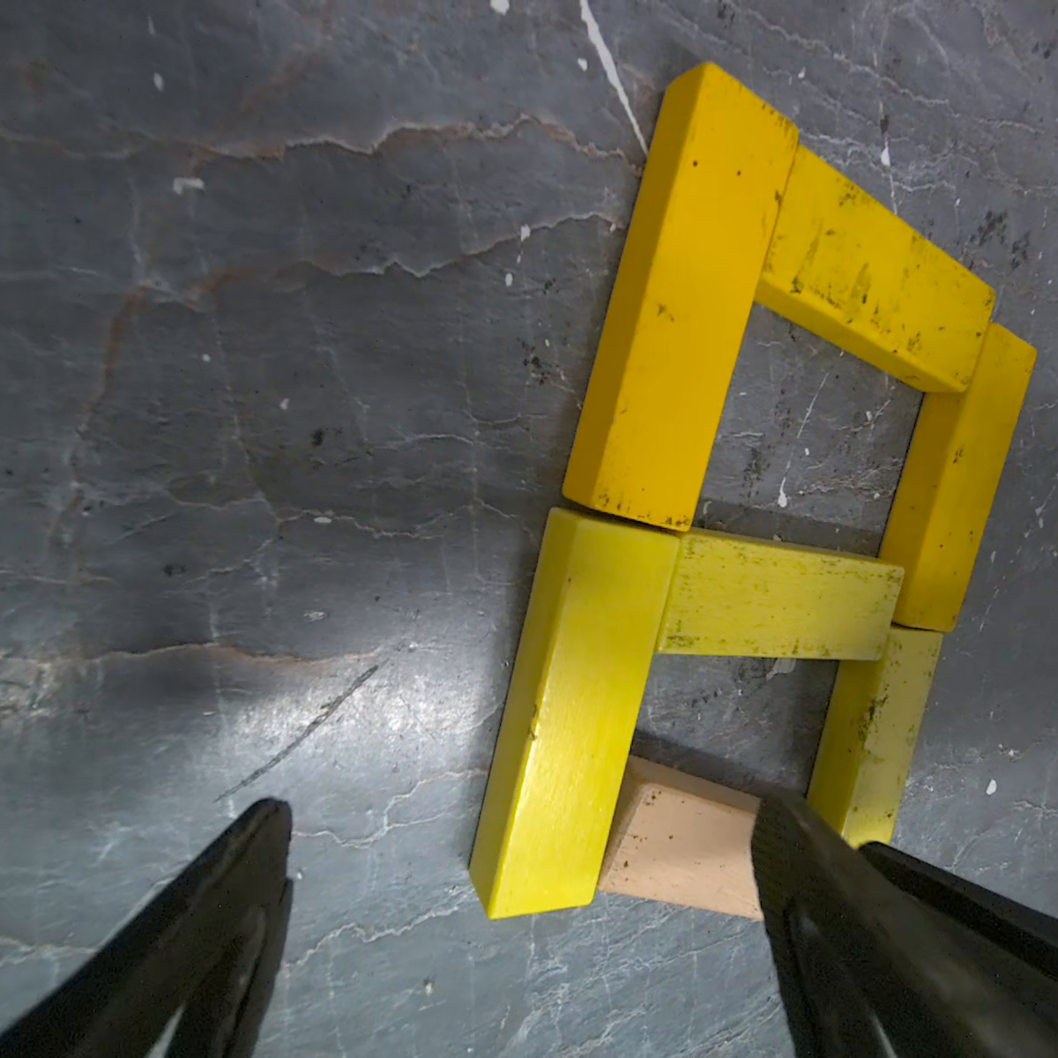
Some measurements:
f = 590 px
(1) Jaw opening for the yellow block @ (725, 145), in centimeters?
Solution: approximately 3 cm
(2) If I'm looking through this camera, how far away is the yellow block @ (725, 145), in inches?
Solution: approximately 5 in
